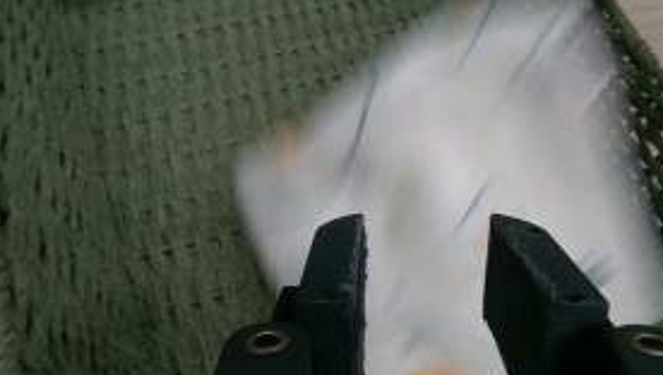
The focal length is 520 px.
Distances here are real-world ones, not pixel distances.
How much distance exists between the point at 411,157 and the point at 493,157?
0.134 feet

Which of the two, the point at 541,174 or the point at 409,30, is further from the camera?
the point at 409,30

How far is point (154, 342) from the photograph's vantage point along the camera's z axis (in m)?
0.23

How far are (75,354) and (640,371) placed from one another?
0.474 ft

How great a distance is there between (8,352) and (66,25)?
0.23 m

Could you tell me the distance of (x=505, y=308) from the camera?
0.09m

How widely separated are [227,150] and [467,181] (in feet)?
0.40

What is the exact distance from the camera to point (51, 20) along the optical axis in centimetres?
27.0

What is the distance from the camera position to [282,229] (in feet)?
0.79

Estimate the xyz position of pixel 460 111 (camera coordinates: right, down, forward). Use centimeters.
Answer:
(6.5, -3.8, 25.9)

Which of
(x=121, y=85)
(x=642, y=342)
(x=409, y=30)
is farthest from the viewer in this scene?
(x=409, y=30)

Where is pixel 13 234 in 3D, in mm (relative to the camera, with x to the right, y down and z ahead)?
(-81, 12, 139)

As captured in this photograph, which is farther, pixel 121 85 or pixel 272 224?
pixel 121 85

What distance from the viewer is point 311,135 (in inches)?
10.57

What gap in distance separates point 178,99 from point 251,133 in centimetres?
4.3

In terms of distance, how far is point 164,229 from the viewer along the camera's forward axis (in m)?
0.25

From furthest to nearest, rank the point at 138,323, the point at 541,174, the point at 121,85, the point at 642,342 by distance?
the point at 121,85
the point at 541,174
the point at 138,323
the point at 642,342

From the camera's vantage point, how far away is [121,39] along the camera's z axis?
302 millimetres

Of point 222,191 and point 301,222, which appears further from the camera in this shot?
point 222,191

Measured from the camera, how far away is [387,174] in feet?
0.81

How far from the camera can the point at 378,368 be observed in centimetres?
21.2

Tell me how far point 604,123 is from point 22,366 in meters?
0.26

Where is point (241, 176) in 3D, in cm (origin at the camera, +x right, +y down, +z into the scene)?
(-4.4, -0.5, 26.6)
